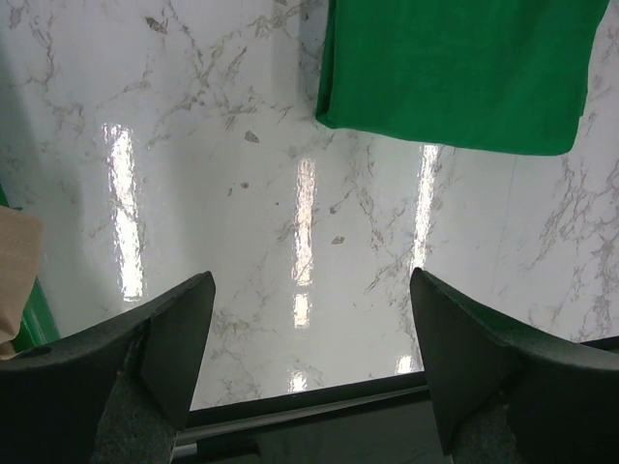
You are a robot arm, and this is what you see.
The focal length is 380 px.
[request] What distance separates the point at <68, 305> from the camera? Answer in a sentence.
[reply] Its depth is about 25cm.
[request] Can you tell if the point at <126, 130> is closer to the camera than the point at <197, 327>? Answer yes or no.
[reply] no
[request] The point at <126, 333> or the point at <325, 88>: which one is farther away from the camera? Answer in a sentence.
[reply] My answer is the point at <325, 88>.
